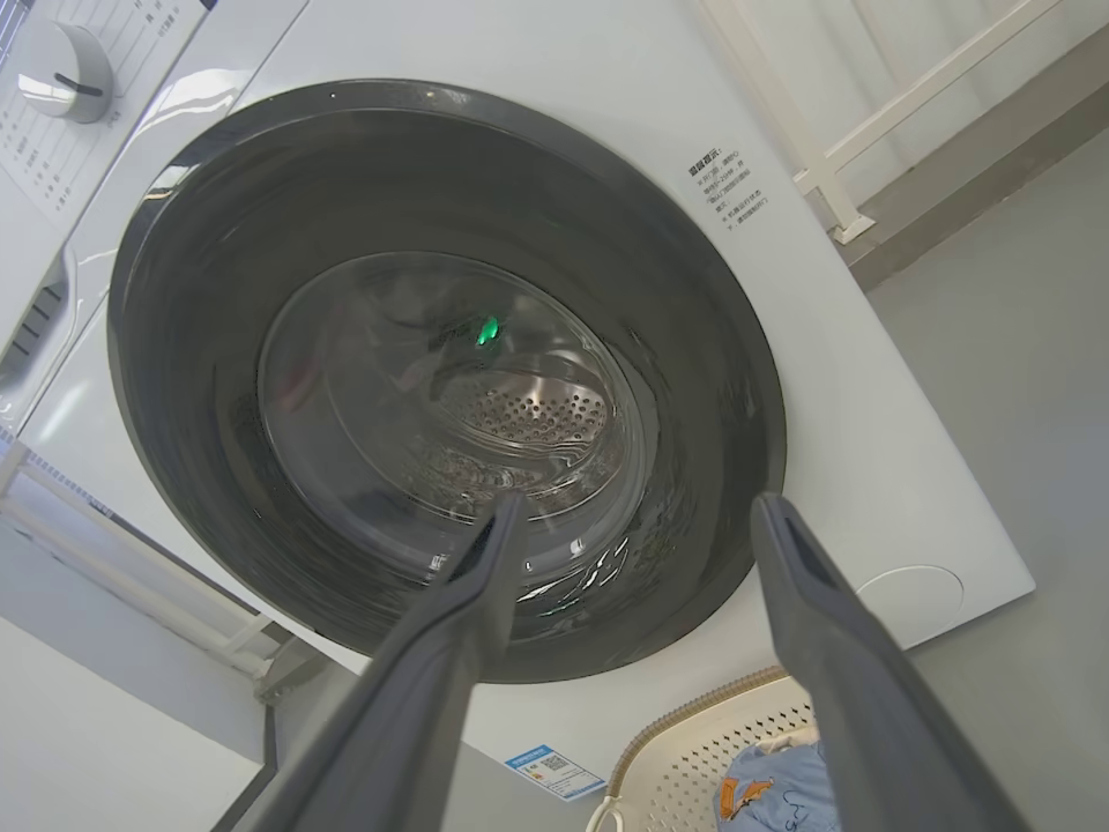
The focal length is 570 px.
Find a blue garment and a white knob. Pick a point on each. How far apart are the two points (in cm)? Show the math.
Blue garment: pixel (774, 799), depth ≈ 41.4 cm
White knob: pixel (65, 79), depth ≈ 29.6 cm
Offset across the image ≈ 63.6 cm
Depth offset = 41.4 - 29.6 = 11.8 cm
Distance = √(offset across the image² + depth offset²) = √(63.6² + 11.8²) = 64.7 cm
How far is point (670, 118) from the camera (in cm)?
31.5
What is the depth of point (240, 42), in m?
0.300
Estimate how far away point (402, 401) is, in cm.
45.4
